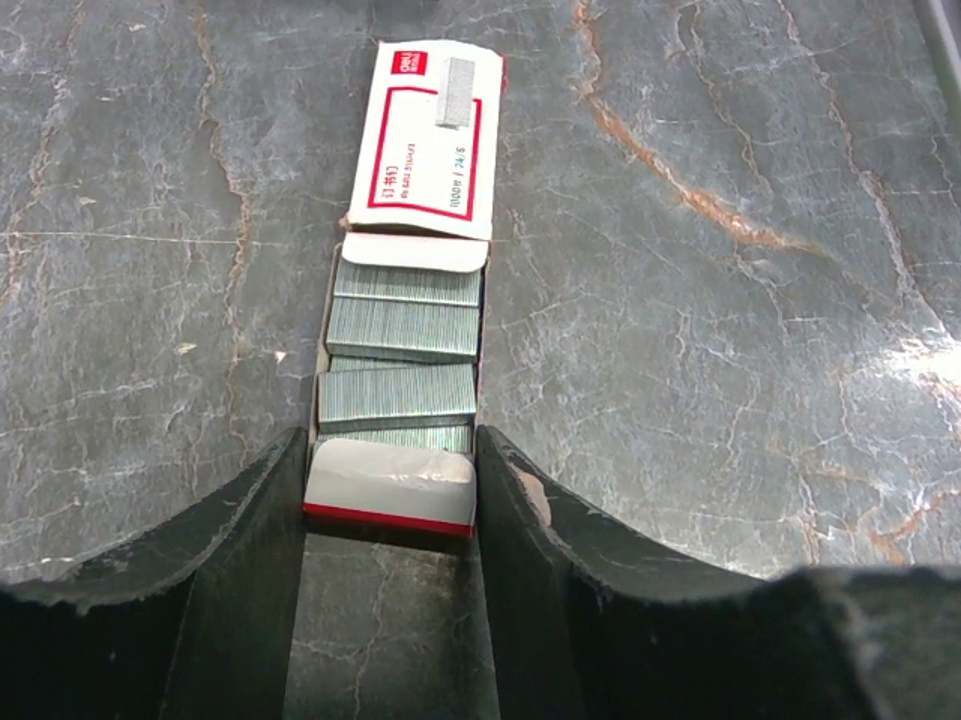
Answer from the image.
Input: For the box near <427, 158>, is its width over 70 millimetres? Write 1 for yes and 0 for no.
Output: 0
